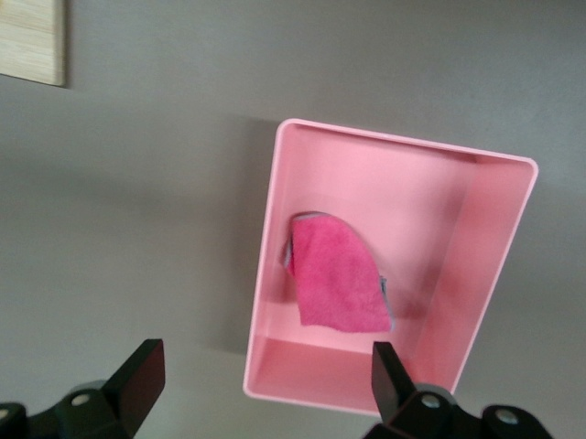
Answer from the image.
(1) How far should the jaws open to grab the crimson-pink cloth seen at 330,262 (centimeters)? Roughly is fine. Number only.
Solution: 10
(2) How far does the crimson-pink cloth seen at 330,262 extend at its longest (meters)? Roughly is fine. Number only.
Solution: 0.14
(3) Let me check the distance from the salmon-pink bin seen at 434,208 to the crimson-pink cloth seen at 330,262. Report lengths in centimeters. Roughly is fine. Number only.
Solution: 15
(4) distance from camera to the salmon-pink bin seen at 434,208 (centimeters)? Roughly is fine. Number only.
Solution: 44
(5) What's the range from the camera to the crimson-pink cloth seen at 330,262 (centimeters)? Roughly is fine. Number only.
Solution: 42
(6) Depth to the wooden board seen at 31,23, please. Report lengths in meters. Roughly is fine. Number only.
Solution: 0.38
